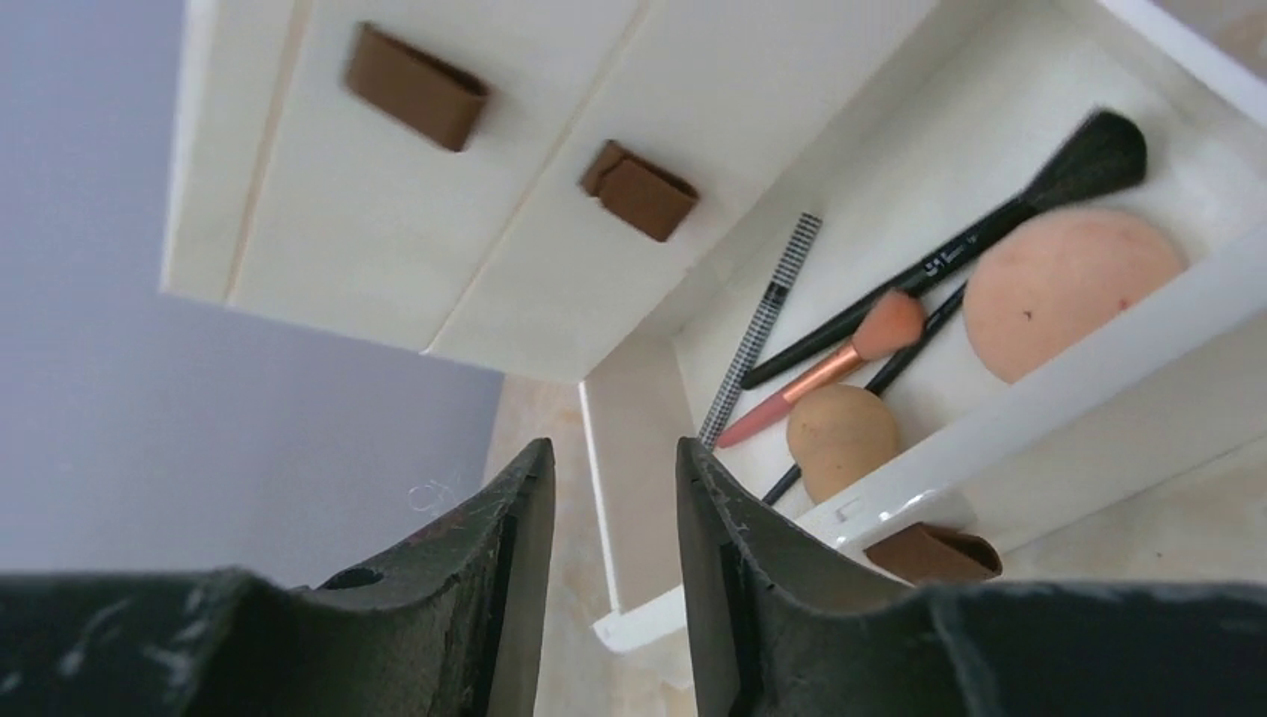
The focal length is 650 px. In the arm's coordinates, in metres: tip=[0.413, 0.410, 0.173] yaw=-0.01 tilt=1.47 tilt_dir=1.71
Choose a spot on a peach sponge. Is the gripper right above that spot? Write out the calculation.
Peach sponge: at (841, 436)
Going straight down, the gripper lands at: (821, 505)
Error right in the picture ≈ -0.006 m, ignoring height (the point only appears right of the landing spot because of the viewpoint)
Error up in the picture ≈ 0.029 m
Picture right, in the arm's axes = (cos(yaw), sin(yaw)) = (cos(-0.01), sin(-0.01)) = (1.000, -0.010)
Picture up, in the arm's axes = (-sin(yaw), cos(yaw)) = (0.010, 1.000)
Move = error right × picture right + error up × picture up = -0.006 × (1.000, -0.010) + 0.029 × (0.010, 1.000) = (-0.006, 0.029) m
Target = tip + move = (0.413, 0.410) + (-0.006, 0.029) = (0.407, 0.439) m
Length of the move = √((-0.006)² + 0.029²) = 0.030 m
Lined up (within 0.02 m)? 0.030 ≥ 0.02, so no
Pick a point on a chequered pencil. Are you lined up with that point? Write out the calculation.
Chequered pencil: at (765, 327)
Going straight down, the gripper lands at: (821, 505)
Error right in the picture ≈ -0.059 m
Error up in the picture ≈ 0.111 m
Picture right, in the arm's axes = (cos(yaw), sin(yaw)) = (cos(-0.01), sin(-0.01)) = (1.000, -0.010)
Picture up, in the arm's axes = (-sin(yaw), cos(yaw)) = (0.010, 1.000)
Move = error right × picture right + error up × picture up = -0.059 × (1.000, -0.010) + 0.111 × (0.010, 1.000) = (-0.058, 0.112) m
Target = tip + move = (0.413, 0.410) + (-0.058, 0.112) = (0.355, 0.522) m
Length of the move = √((-0.058)² + 0.112²) = 0.126 m
Lined up (within 0.02 m)? 0.126 ≥ 0.02, so no
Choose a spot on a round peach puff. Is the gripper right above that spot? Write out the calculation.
Round peach puff: at (1069, 292)
Going straight down, the gripper lands at: (821, 505)
Error right in the picture ≈ 0.064 m
Error up in the picture ≈ 0.057 m
Picture right, in the arm's axes = (cos(yaw), sin(yaw)) = (cos(-0.01), sin(-0.01)) = (1.000, -0.010)
Picture up, in the arm's axes = (-sin(yaw), cos(yaw)) = (0.010, 1.000)
Move = error right × picture right + error up × picture up = 0.064 × (1.000, -0.010) + 0.057 × (0.010, 1.000) = (0.065, 0.056) m
Target = tip + move = (0.413, 0.410) + (0.065, 0.056) = (0.478, 0.466) m
Length of the move = √(0.065² + 0.056²) = 0.086 m
Lined up (within 0.02 m)? 0.086 ≥ 0.02, so no
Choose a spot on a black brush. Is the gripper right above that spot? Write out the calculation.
Black brush: at (956, 241)
Going straight down, the gripper lands at: (821, 505)
Error right in the picture ≈ 0.038 m
Error up in the picture ≈ 0.094 m
Picture right, in the arm's axes = (cos(yaw), sin(yaw)) = (cos(-0.01), sin(-0.01)) = (1.000, -0.010)
Picture up, in the arm's axes = (-sin(yaw), cos(yaw)) = (0.010, 1.000)
Move = error right × picture right + error up × picture up = 0.038 × (1.000, -0.010) + 0.094 × (0.010, 1.000) = (0.039, 0.094) m
Target = tip + move = (0.413, 0.410) + (0.039, 0.094) = (0.452, 0.504) m
Length of the move = √(0.039² + 0.094²) = 0.102 m
Lined up (within 0.02 m)? 0.102 ≥ 0.02, so no
